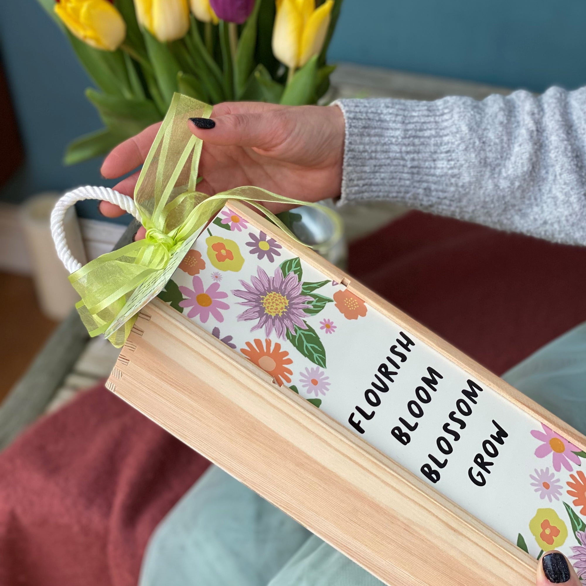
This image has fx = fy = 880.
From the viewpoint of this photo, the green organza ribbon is 68.1cm away.
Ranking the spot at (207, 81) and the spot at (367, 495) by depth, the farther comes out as the spot at (207, 81).
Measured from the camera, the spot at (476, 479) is 67.3cm away.
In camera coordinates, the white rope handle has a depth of 67.0cm.
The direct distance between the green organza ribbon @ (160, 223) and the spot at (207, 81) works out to 26.7cm.
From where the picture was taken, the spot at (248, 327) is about 67.8cm away.
